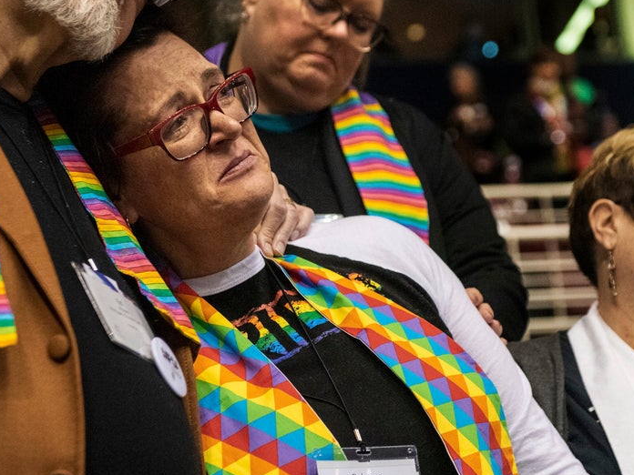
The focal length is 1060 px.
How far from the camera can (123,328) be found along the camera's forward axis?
1.42 meters

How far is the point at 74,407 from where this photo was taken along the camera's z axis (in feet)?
4.21

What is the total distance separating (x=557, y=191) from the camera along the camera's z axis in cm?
598

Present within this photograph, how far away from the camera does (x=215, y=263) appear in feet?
5.80

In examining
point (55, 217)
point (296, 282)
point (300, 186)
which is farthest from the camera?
point (300, 186)

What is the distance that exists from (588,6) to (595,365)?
9708mm

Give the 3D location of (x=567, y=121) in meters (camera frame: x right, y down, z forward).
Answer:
(1.82, -0.84, 7.64)

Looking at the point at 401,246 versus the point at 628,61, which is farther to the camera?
the point at 628,61

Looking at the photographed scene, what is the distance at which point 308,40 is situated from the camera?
2393 mm

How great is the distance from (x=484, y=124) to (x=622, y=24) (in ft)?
15.4

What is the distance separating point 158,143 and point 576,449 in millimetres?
1018

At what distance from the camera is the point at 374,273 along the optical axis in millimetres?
1864

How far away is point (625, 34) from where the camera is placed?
11.2 metres

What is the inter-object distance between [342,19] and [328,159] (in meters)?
0.32

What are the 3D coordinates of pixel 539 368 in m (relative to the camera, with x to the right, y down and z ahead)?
(0.46, 0.27, 2.18)

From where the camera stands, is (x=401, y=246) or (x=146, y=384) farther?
(x=401, y=246)

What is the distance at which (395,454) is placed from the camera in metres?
1.62

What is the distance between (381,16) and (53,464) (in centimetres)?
158

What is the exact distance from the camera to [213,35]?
295 cm

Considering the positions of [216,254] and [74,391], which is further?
[216,254]

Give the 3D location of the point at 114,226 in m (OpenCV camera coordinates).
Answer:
(-0.31, -0.02, 1.62)

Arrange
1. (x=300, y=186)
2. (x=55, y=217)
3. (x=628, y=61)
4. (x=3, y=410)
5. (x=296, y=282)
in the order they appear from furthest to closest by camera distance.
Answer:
1. (x=628, y=61)
2. (x=300, y=186)
3. (x=296, y=282)
4. (x=55, y=217)
5. (x=3, y=410)

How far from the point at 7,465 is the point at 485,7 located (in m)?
10.4
